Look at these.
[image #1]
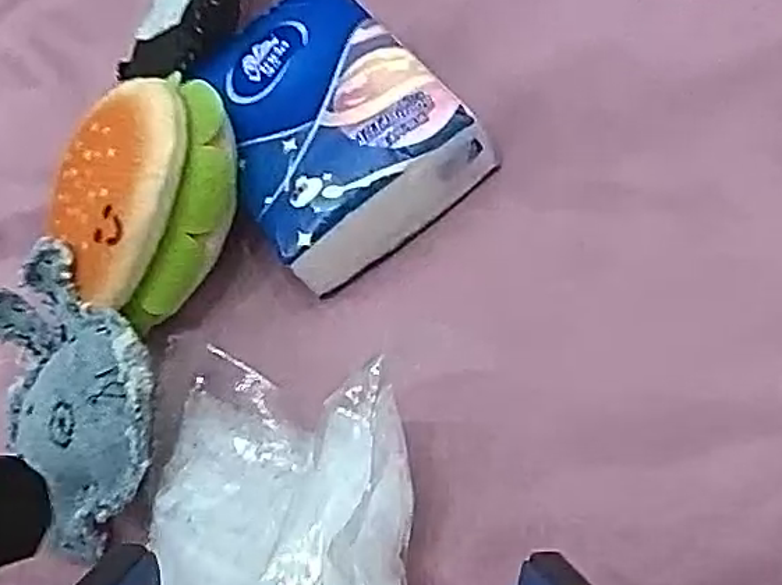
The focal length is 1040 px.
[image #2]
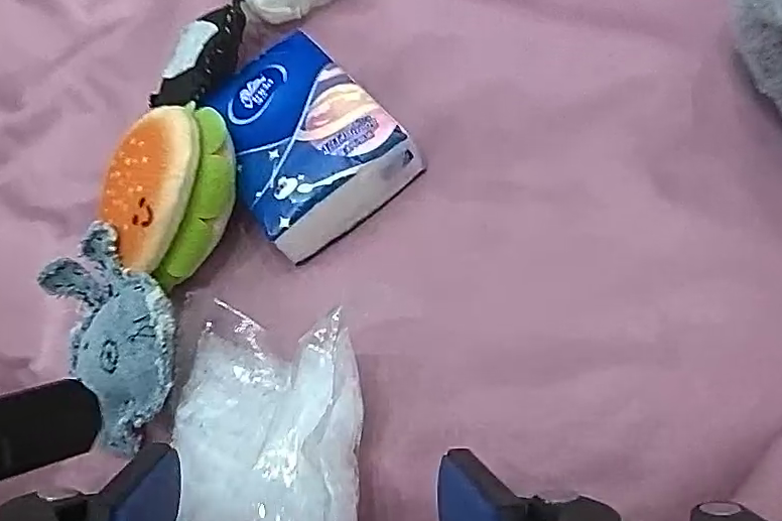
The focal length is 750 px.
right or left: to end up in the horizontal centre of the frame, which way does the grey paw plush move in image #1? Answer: Right.
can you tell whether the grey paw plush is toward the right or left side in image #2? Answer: Left.
